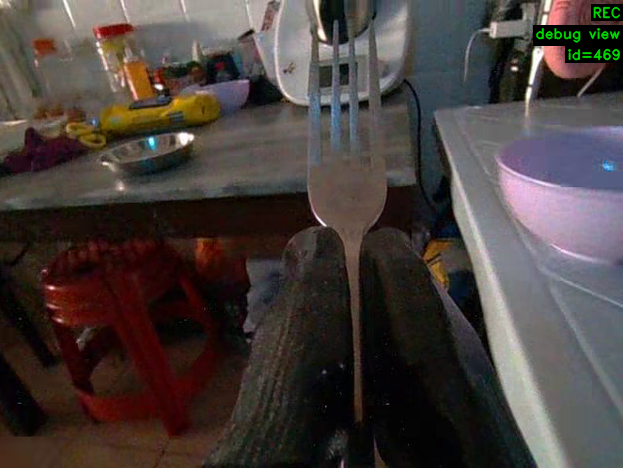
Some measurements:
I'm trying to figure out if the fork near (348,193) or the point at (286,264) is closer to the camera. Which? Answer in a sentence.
In the comparison between the fork near (348,193) and the point at (286,264), the closer to the camera is the point at (286,264).
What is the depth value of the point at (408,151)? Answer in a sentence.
From where the picture was taken, the point at (408,151) is about 516mm away.
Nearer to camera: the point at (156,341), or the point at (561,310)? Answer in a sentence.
Between the point at (156,341) and the point at (561,310), the one that comes first in depth is the point at (561,310).
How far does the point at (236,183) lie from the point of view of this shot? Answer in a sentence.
The point at (236,183) sits 508mm from the camera.
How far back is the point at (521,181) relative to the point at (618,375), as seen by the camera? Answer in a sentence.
The point at (521,181) sits deeper in the scene than the point at (618,375), by 58mm.
